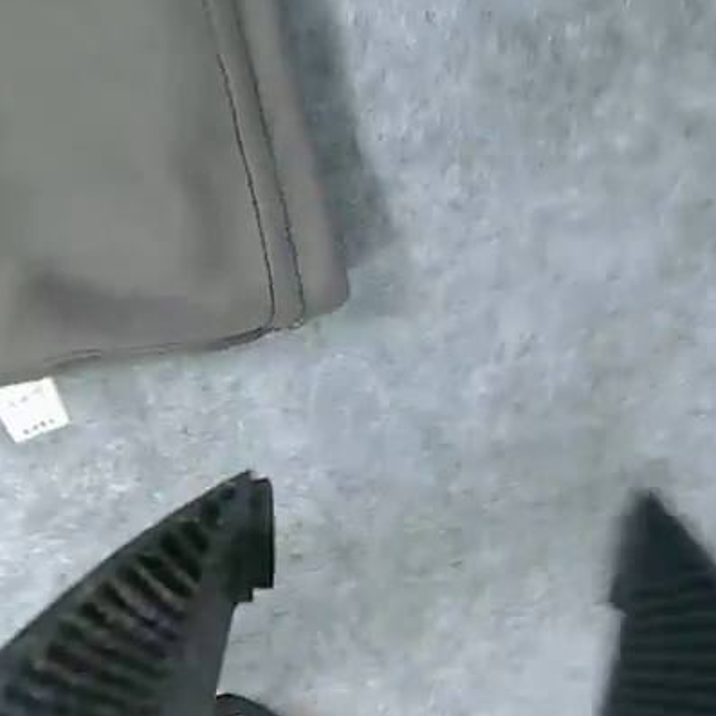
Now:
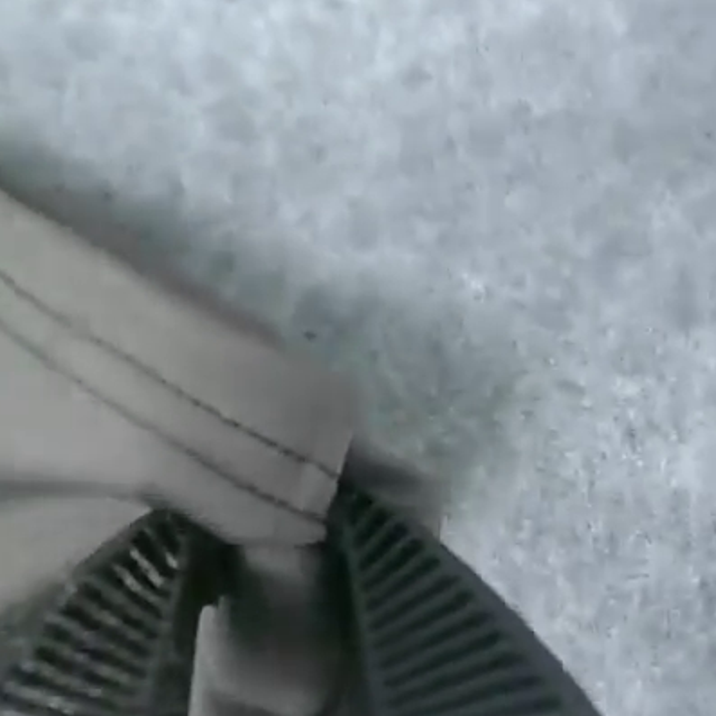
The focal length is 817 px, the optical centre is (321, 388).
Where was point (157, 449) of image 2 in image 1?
out of view
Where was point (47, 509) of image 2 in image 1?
out of view
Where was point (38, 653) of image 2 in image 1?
on the gripper
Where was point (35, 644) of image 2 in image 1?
on the gripper
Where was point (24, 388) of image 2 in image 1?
out of view
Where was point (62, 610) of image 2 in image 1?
on the gripper
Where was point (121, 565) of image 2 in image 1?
on the gripper
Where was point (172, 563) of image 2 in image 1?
on the gripper
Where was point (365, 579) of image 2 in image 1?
on the gripper
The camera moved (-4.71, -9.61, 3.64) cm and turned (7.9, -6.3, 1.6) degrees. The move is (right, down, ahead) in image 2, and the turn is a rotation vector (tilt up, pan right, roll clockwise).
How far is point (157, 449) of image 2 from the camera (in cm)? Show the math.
Same point in image 1: out of view, so can't triangulate
Depth by eye ≈ 14.1 cm
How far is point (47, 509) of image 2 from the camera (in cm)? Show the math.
Same point in image 1: out of view, so can't triangulate
Depth by eye ≈ 15.1 cm
